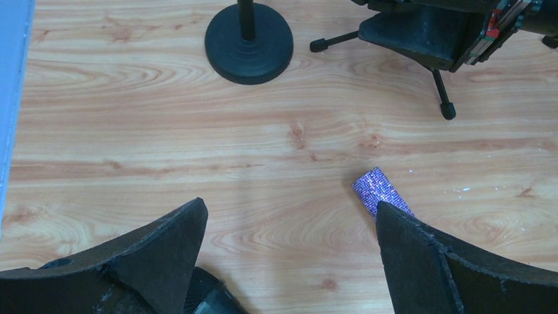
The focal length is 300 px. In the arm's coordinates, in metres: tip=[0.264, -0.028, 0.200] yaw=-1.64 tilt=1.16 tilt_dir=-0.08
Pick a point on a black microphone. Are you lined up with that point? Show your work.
Black microphone: at (215, 313)
Where the gripper would land if it went straight down: (283, 233)
Offset right in the picture ≈ -0.061 m
Offset up in the picture ≈ -0.076 m
Picture right, in the arm's axes = (cos(yaw), sin(yaw)) = (cos(-1.64), sin(-1.64)) = (-0.069, -0.998)
Picture up, in the arm's axes = (-sin(yaw), cos(yaw)) = (0.998, -0.069)
Move = offset right * picture right + offset up * picture up = -0.061 * (-0.069, -0.998) + (-0.076) * (0.998, -0.069) = (-0.072, 0.066) m
Target = tip + move = (0.264, -0.028) + (-0.072, 0.066) = (0.192, 0.038) m
Distance to move = sqrt((-0.072)^2 + 0.066^2) = 0.098 m
Lined up (within 0.02 m)? 0.098 >= 0.02, so no
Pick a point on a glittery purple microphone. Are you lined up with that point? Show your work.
Glittery purple microphone: at (374, 188)
Where the gripper would land if it went straight down: (283, 233)
Offset right in the picture ≈ 0.094 m
Offset up in the picture ≈ 0.045 m
Picture right, in the arm's axes = (cos(yaw), sin(yaw)) = (cos(-1.64), sin(-1.64)) = (-0.069, -0.998)
Picture up, in the arm's axes = (-sin(yaw), cos(yaw)) = (0.998, -0.069)
Move = offset right * picture right + offset up * picture up = 0.094 * (-0.069, -0.998) + 0.045 * (0.998, -0.069) = (0.038, -0.097) m
Target = tip + move = (0.264, -0.028) + (0.038, -0.097) = (0.302, -0.125) m
Distance to move = sqrt(0.038^2 + (-0.097)^2) = 0.104 m
Lined up (within 0.02 m)? 0.104 >= 0.02, so no
